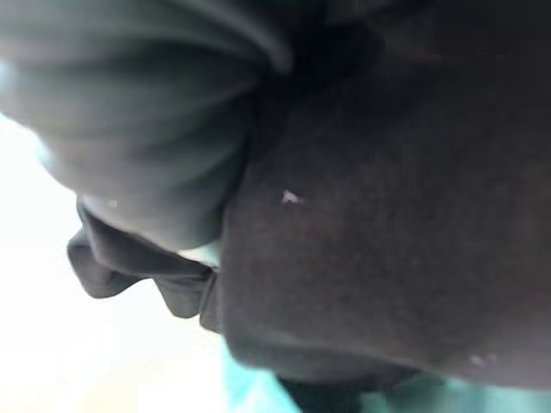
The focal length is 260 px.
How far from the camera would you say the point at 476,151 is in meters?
0.06

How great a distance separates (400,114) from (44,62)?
2.98 inches

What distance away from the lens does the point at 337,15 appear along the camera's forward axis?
6.8 cm

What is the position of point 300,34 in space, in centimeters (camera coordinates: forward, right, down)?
(6.0, 0.7, -4.2)

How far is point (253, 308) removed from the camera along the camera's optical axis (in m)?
0.07

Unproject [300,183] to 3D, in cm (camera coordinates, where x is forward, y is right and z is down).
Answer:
(7.0, 0.8, -0.9)

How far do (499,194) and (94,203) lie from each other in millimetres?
112

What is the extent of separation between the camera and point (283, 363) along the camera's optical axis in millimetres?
77

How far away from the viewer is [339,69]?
71 millimetres

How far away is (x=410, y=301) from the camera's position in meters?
0.06

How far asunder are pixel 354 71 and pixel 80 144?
72mm

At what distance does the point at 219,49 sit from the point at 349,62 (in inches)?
1.43

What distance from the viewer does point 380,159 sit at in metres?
0.06

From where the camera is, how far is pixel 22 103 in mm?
55

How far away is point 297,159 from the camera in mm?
70

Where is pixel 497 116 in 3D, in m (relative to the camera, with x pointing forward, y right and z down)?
(0.070, 0.062, -0.027)

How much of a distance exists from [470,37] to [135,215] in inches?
4.00

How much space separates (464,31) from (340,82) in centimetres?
3.1
